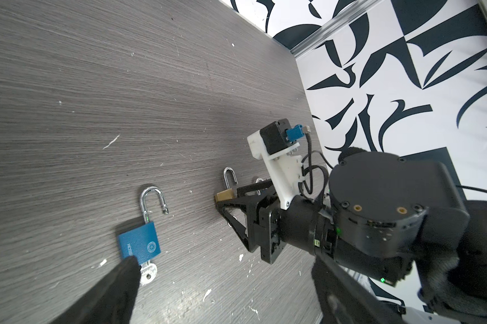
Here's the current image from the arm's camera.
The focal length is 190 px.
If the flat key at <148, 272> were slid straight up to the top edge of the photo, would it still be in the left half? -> yes
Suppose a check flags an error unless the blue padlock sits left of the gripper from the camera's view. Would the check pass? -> yes
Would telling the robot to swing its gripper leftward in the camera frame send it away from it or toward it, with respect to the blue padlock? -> toward it
